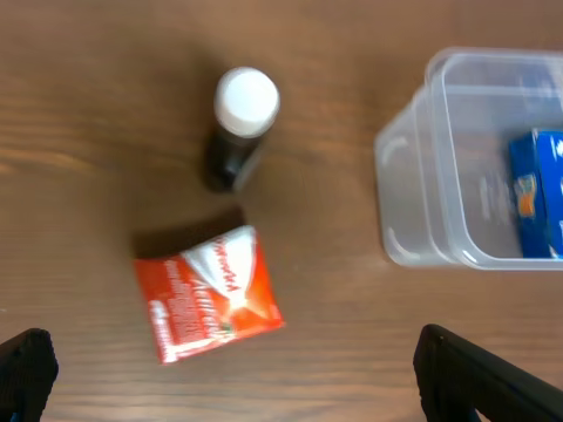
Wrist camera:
Should the hand be moved left or right to match up with the red packet located at (208, 292)?
=> left
Is the red packet located at (208, 292) beyond where the jaws end up after a 2 in advance along their pointing direction?
=> yes
